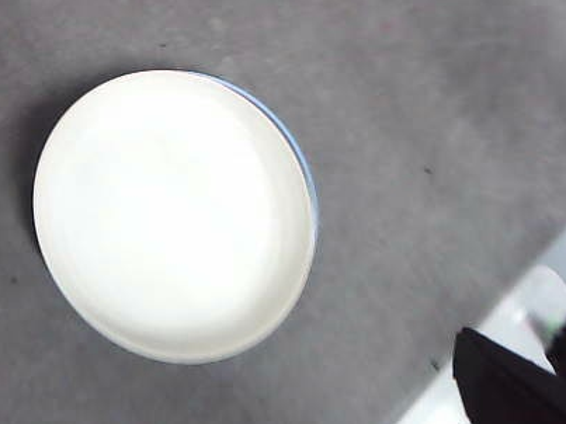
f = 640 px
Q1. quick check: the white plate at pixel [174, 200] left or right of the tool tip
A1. left

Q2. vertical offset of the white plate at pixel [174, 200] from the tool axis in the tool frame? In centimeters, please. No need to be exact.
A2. down by 9 cm

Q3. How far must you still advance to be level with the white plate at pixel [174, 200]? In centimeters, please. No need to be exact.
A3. 32 cm

